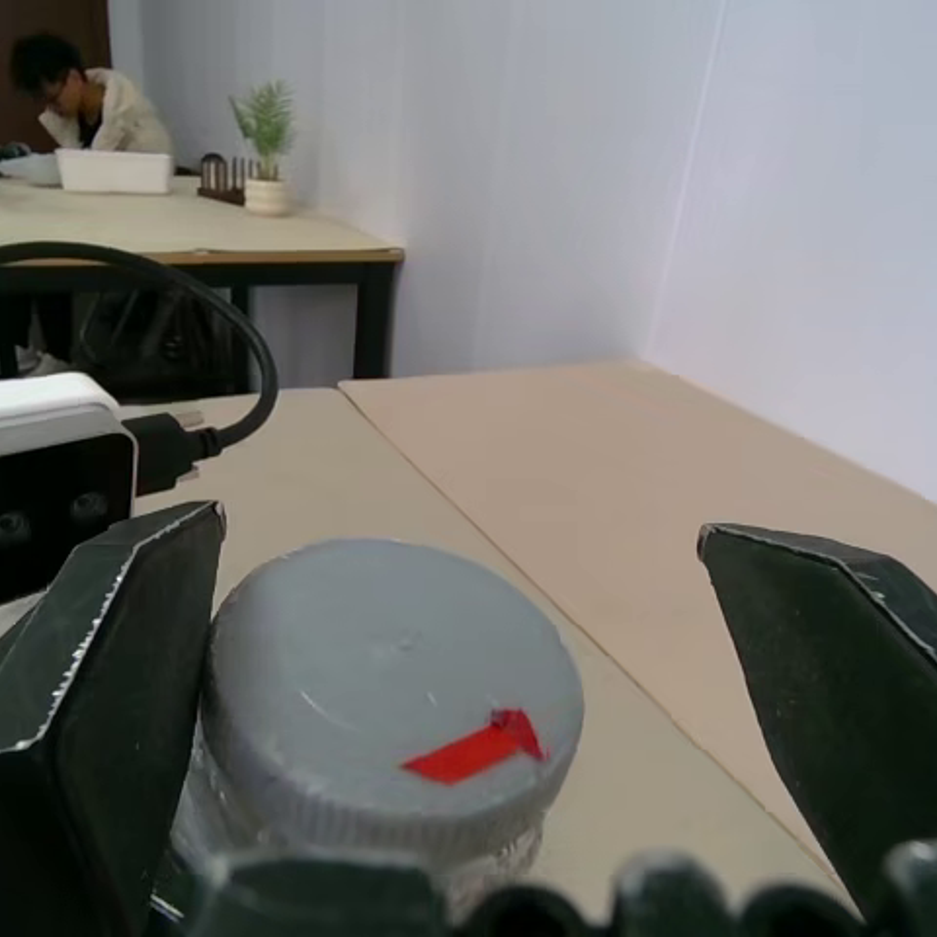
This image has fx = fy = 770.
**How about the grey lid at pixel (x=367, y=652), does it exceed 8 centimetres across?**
no

